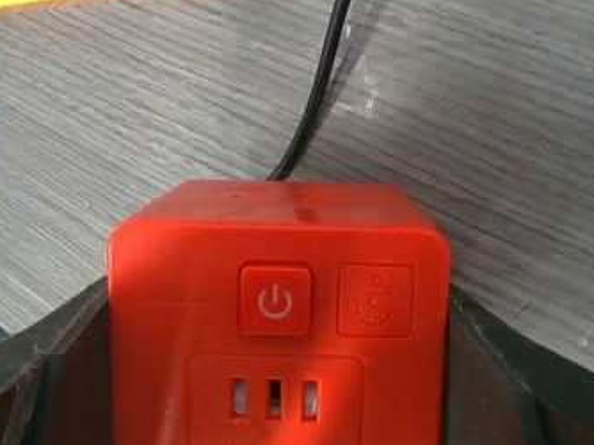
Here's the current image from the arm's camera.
Operator: How long is a straight line from the fingertips to the red cube socket at pixel (x=278, y=383) (cm)?
Robot: 3.4 cm
